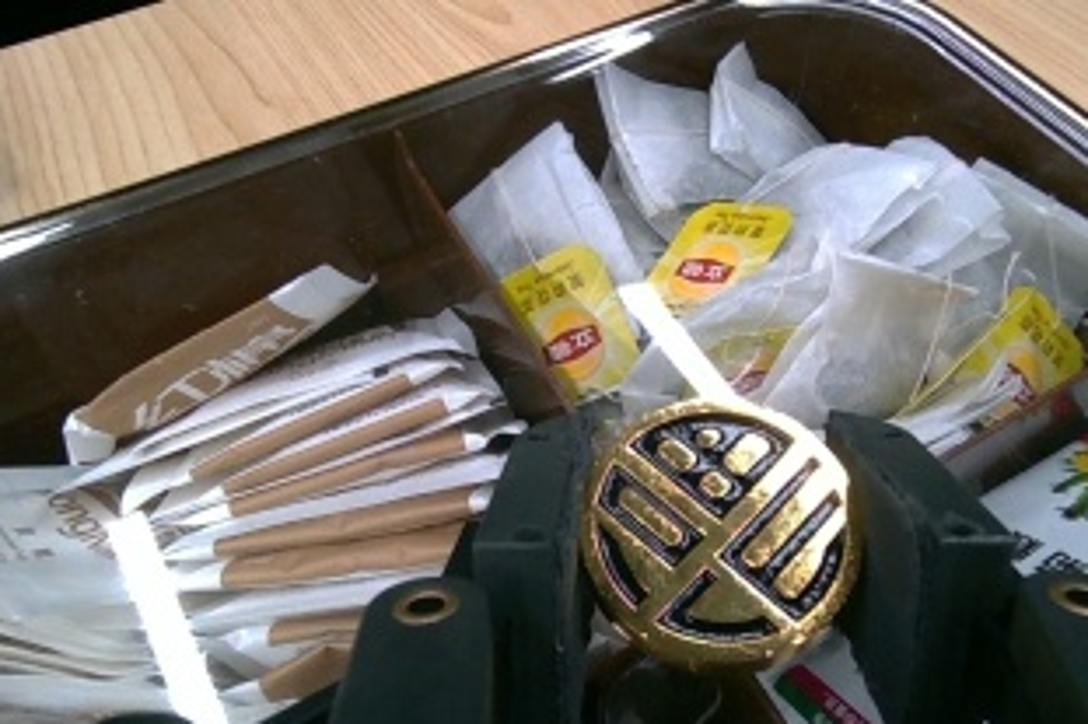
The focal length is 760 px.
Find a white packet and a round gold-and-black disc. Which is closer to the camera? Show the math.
White packet: pixel (225, 355), depth ~ 15.1 cm
Round gold-and-black disc: pixel (718, 547), depth ~ 8.3 cm
Comparison: 8.3 < 15.1
Closer: round gold-and-black disc
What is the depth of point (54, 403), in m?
0.17
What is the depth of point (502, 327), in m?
0.15
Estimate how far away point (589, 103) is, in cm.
18.2
